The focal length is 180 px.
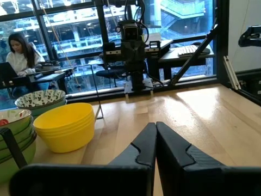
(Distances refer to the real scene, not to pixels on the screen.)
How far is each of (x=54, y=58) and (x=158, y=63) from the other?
2.53 meters

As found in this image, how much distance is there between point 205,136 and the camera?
16.67 inches

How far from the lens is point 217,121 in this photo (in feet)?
1.58

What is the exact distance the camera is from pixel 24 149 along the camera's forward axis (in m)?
0.31

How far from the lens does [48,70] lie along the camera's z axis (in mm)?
2210

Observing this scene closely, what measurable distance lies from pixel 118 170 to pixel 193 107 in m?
0.60

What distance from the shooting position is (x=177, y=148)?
0.07 metres

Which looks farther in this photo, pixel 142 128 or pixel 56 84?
pixel 56 84

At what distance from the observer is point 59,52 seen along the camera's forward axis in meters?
3.12

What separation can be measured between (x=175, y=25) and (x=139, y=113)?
2.89 metres

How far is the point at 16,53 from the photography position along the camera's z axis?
7.577ft

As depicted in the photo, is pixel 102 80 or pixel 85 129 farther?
pixel 102 80

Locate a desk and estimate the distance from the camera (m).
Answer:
(60,75), 2.065 m

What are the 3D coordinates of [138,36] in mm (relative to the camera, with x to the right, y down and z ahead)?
(25, -205, 590)

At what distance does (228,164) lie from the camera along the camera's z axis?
32.7cm

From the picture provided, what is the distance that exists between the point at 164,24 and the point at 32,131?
3.13 m

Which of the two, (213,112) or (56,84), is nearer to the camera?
(213,112)

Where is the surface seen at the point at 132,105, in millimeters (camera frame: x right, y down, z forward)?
(6, 31, 691)
